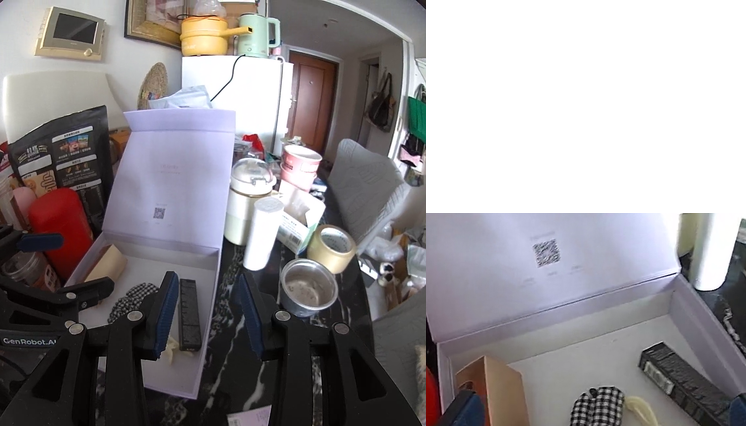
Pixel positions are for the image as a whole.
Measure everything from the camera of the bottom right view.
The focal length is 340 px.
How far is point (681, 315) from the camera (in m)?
0.313
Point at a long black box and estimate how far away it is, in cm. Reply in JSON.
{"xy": [686, 393], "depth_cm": 24.9}
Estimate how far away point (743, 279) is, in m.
0.379
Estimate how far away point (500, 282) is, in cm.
26.5
